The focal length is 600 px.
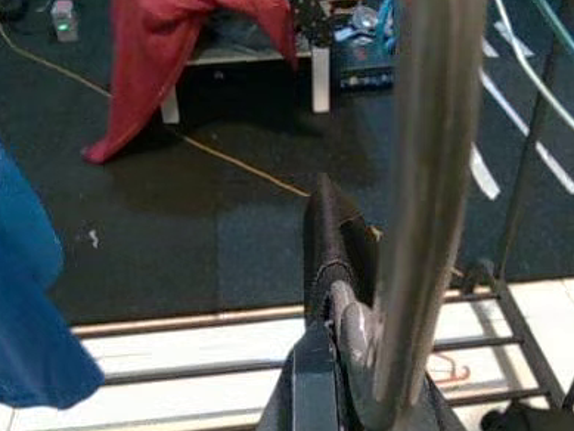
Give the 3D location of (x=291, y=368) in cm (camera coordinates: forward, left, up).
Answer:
(8.5, -0.1, -2.2)

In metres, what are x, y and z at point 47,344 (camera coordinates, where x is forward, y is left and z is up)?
(0.485, 0.193, -0.105)

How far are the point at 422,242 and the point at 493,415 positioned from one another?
0.97 metres

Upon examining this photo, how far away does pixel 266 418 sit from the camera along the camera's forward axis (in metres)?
0.08

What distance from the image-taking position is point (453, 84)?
0.180 feet

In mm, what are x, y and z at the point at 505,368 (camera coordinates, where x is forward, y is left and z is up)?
(1040, -382, -268)

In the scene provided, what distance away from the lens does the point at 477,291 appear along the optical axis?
3.848 ft

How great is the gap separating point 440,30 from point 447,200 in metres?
0.01

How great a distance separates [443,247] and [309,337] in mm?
41

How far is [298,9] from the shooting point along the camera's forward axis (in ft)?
4.51

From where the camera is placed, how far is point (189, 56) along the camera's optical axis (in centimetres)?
147.3

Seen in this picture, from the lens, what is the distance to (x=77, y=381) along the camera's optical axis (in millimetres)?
519

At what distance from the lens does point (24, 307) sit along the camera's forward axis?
0.46 m

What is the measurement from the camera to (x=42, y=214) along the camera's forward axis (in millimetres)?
471

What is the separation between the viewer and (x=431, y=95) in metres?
0.06
